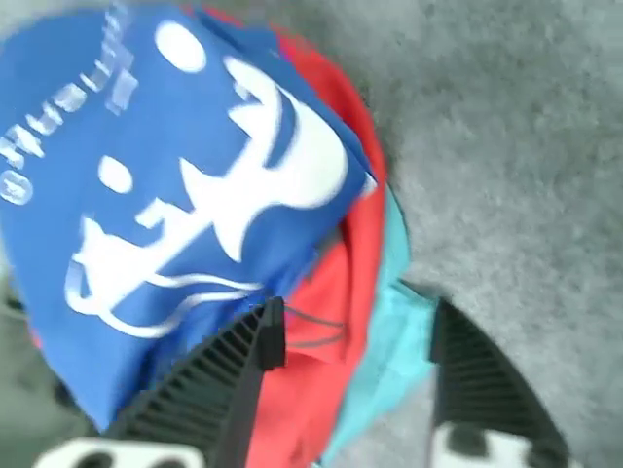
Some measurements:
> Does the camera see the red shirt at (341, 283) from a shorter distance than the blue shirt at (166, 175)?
No
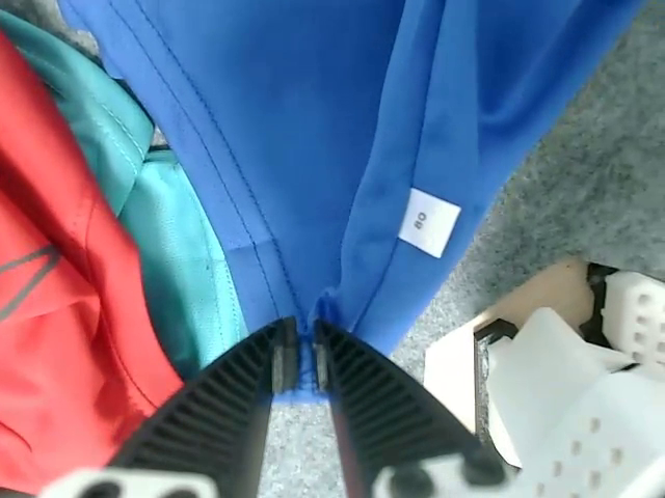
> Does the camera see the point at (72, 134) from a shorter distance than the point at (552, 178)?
Yes
